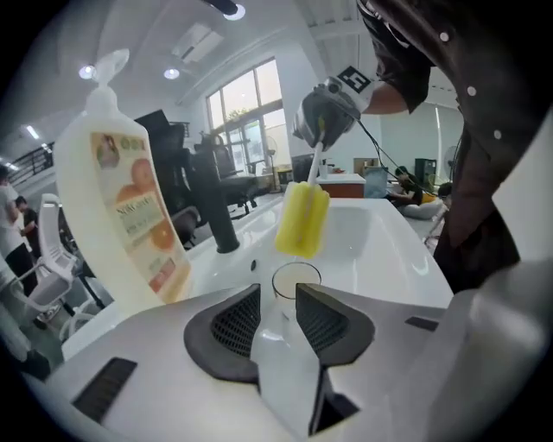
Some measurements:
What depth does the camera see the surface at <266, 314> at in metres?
About 0.21 meters.
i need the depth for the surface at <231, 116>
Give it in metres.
The surface at <231, 116> sits about 3.86 meters away.
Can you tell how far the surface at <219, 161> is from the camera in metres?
It's roughly 1.27 meters from the lens.
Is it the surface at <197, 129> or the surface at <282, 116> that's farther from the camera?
Looks like the surface at <197, 129>.
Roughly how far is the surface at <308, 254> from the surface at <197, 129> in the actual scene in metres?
Estimated: 6.59 meters.
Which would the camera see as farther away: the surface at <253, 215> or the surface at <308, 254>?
The more distant is the surface at <253, 215>.
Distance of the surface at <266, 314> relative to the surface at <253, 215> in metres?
Best guess: 0.26 meters.
